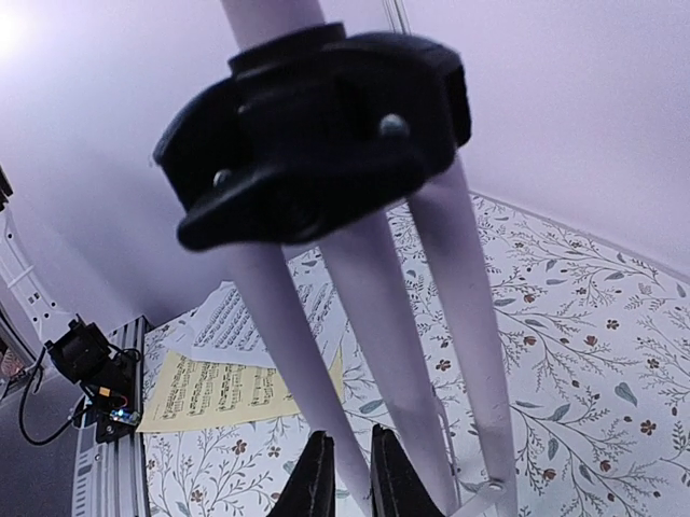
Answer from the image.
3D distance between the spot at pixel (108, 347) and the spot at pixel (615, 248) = 0.776 meters
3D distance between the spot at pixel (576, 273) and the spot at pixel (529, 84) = 0.310 meters
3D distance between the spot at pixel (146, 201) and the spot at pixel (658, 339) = 0.818 meters
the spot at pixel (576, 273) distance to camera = 0.441 meters
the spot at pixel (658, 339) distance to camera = 0.303 meters
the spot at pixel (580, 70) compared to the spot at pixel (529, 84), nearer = The spot at pixel (580, 70)
